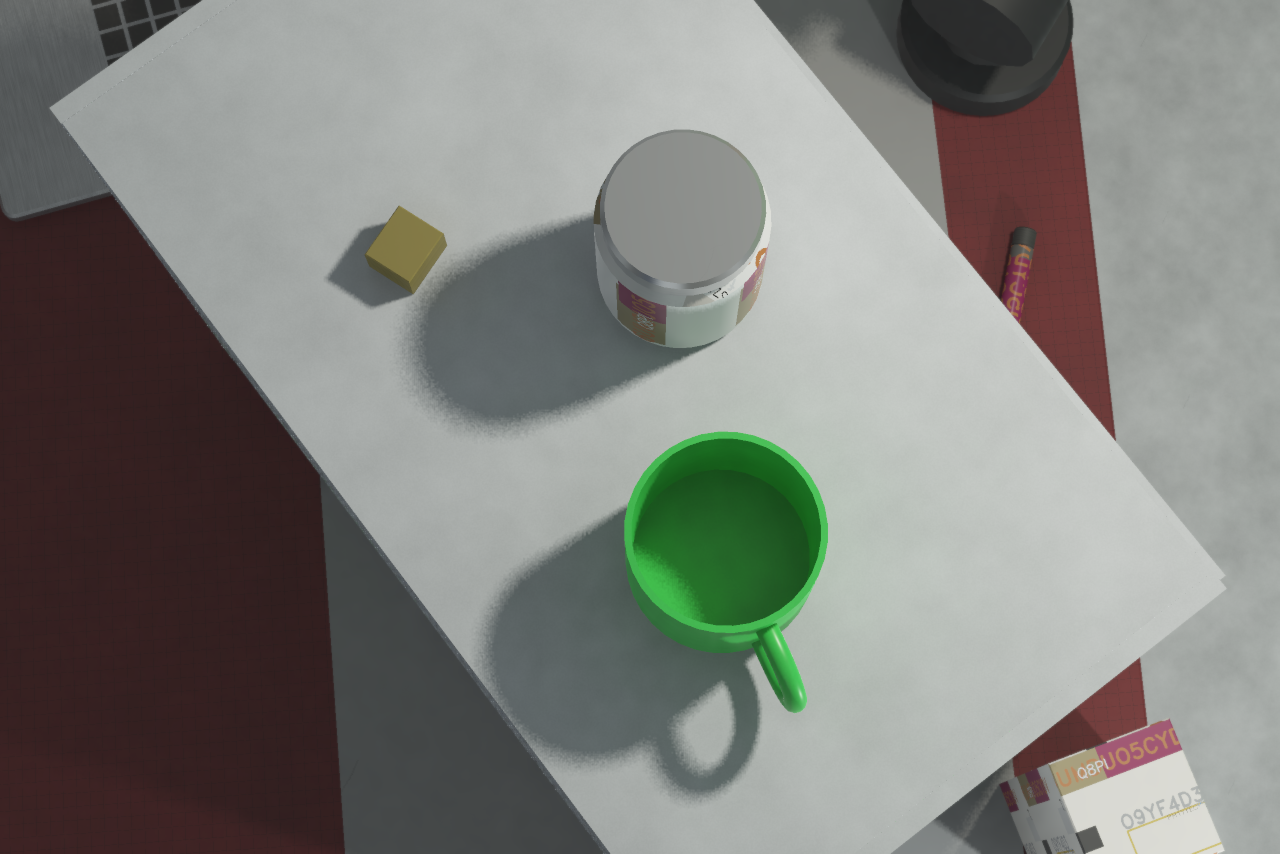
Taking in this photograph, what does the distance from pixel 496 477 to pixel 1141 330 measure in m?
1.26

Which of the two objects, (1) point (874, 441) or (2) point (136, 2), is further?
(2) point (136, 2)

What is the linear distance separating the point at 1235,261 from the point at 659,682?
132.2 cm

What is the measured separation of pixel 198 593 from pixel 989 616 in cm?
66.3

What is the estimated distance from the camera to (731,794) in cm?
107.8

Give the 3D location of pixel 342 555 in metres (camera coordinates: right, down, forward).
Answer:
(-0.194, 0.084, 1.590)

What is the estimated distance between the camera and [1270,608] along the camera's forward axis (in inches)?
86.48

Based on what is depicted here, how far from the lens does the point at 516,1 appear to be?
1154 millimetres

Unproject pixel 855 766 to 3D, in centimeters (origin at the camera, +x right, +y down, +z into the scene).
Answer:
(9.6, 15.1, 108.0)

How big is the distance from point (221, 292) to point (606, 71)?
0.681 ft

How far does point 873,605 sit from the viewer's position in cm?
109.5

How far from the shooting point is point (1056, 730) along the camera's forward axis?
5.139ft

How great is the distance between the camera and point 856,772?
3.543ft

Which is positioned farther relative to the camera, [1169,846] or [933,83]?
[933,83]

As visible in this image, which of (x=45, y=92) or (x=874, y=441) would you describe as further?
(x=45, y=92)

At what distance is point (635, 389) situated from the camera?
1.11 metres

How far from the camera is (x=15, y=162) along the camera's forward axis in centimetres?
163.3
